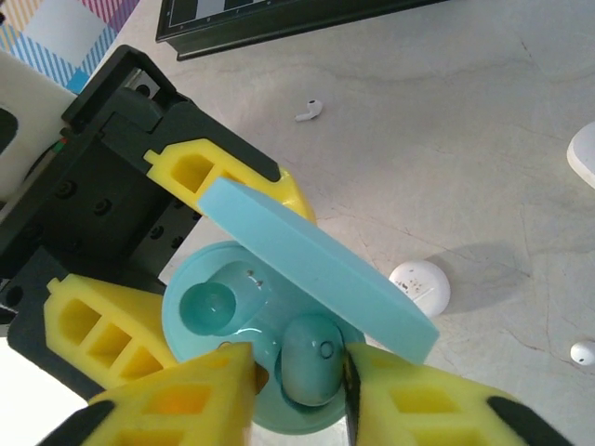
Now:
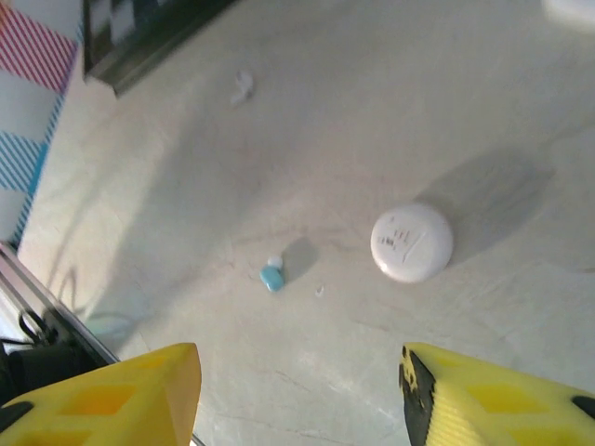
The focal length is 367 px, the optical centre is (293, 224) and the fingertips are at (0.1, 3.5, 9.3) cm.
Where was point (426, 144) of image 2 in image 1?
[450, 219]
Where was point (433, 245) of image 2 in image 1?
[436, 299]
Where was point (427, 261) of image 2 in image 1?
[428, 308]
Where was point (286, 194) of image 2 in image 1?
[326, 215]
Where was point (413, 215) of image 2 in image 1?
[428, 272]
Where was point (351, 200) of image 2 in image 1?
[380, 239]
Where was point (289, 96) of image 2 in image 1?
[350, 134]
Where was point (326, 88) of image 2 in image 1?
[384, 142]
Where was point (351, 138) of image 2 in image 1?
[393, 191]
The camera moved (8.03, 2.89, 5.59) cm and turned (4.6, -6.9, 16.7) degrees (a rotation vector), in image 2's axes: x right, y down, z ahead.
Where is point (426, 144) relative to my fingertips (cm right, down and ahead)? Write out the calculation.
In image 1: (450, 219)
Lens distortion: small
Without the rotation = (450, 219) rotated by (-4.6, 6.9, -16.7) degrees = (500, 194)
Disparity in x = 500 - 426 = 74 px
Pixels from centre = 500 - 293 = 207 px
Depth = (focal length × move right - pixels from centre × move ahead) / disparity = (367 × 8.03 - 207 × 5.59) / 74 = (2947.01 - 1157.13) / 74 = 1789.88 / 74 = 24.2 cm
Right of the camera = (x - centre x) × depth / focal length = (426 - 293) × 24.2 / 367 = 8.8 cm
Down from the camera = (y - centre y) × depth / focal length = (144 - 224) × 24.2 / 367 = -5.3 cm
Offset = (right, down, depth) - fingertips = (8.8, -5.3, 24.2) - (0.1, 3.5, 9.3) = (8.7, -8.8, 14.9) cm
Between the fingers? no
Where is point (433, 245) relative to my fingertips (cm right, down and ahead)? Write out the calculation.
In image 1: (436, 299)
Lens distortion: small
Without the rotation = (436, 299) rotated by (-4.6, 6.9, -16.7) degrees = (514, 281)
Disparity in x = 514 - 433 = 81 px
Pixels from centre = 514 - 293 = 221 px
Depth = (focal length × move right - pixels from centre × move ahead) / disparity = (367 × 8.03 - 221 × 5.59) / 81 = (2947.01 - 1235.39) / 81 = 1711.62 / 81 = 21.1 cm
Right of the camera = (x - centre x) × depth / focal length = (433 - 293) × 21.1 / 367 = 8.0 cm
Down from the camera = (y - centre y) × depth / focal length = (245 - 224) × 21.1 / 367 = 1.2 cm
Offset = (right, down, depth) - fingertips = (8.0, 1.2, 21.1) - (0.1, 3.5, 9.3) = (7.9, -2.3, 11.8) cm
Between the fingers? no
